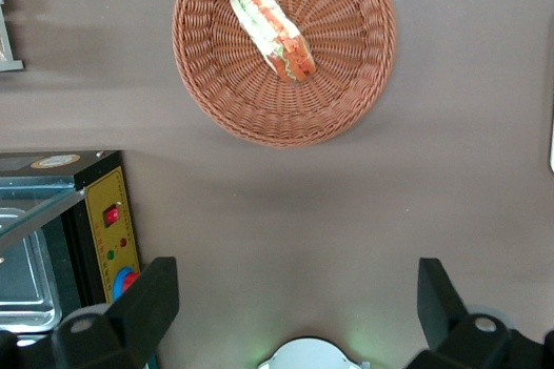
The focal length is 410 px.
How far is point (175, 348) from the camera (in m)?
0.730
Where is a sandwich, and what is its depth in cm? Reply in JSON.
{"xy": [272, 29], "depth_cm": 47.4}
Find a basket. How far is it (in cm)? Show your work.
Location: (339, 86)
Opposite edges: (173, 42), (395, 22)
Size in pixels = sqrt((395 - 173)^2 + (42 - 22)^2) = 223 px
Actual size: about 29.1 cm
Depth = focal length * actual size / size in pixels = 410 * 29.1 / 223 = 53.5 cm
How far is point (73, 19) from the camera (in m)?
0.593
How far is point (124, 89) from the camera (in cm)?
61.6
